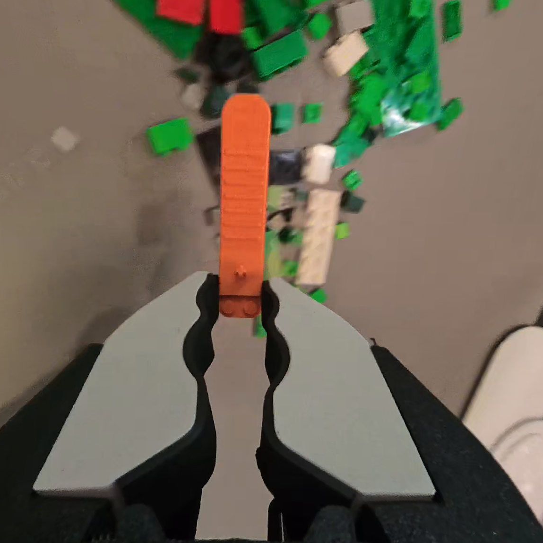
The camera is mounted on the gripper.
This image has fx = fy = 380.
**What is the Euclidean distance between the orange brick separator at x=243, y=194 and the spot at x=69, y=307? Tell me briefly.**
Estimated: 9.6 cm.

**Depth reading at the spot at x=69, y=307? Tell me briefly.**
Looks like 16.0 cm.

**Let me know the depth of the orange brick separator at x=243, y=194. Tell me briefly.**
About 12.6 cm.

**Find the distance between the spot at x=168, y=324 and the camera. Answer in a sentence.**
I'd say 9.8 cm.

**Depth of the spot at x=455, y=447 from the viewer? Answer in a sentence.**
That's 7.0 cm.

